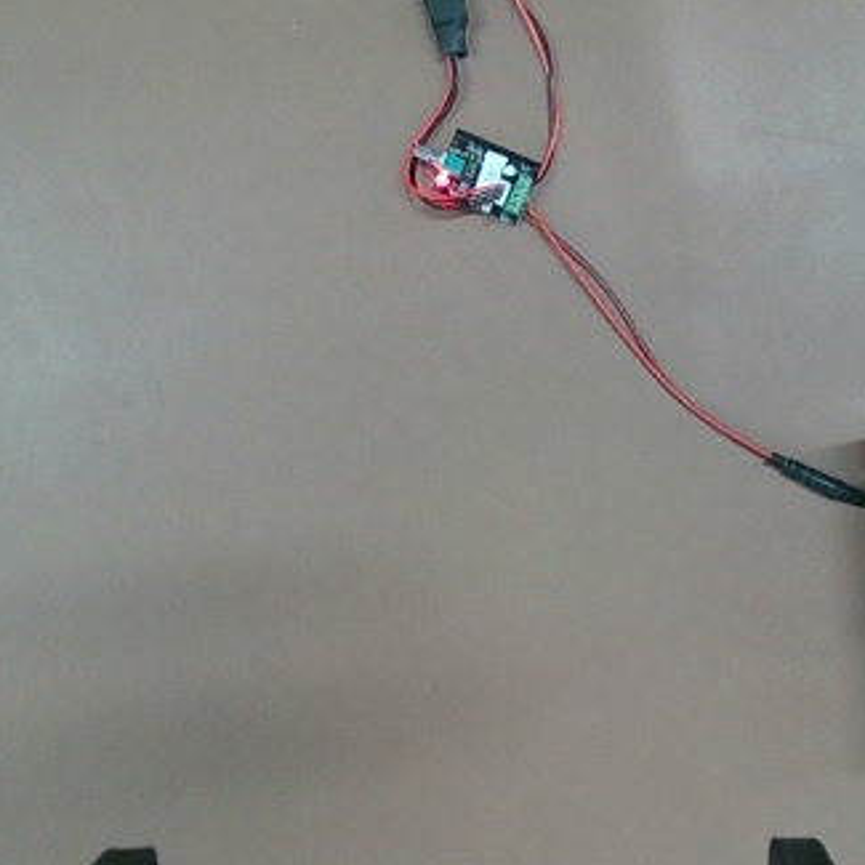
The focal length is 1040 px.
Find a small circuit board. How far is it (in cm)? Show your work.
Position in the image: (483, 166)
Edges: (442, 159), (528, 195)
Size in the image = √((528 - 442)² + (195 - 159)²) = 93 px
Actual size ≈ 4.9 cm
Distance = focal length · actual size / size in the image = 1040 · 4.9 / 93 = 54.8 cm
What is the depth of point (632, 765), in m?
0.59
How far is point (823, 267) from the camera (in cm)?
55.6
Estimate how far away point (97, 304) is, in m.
0.57
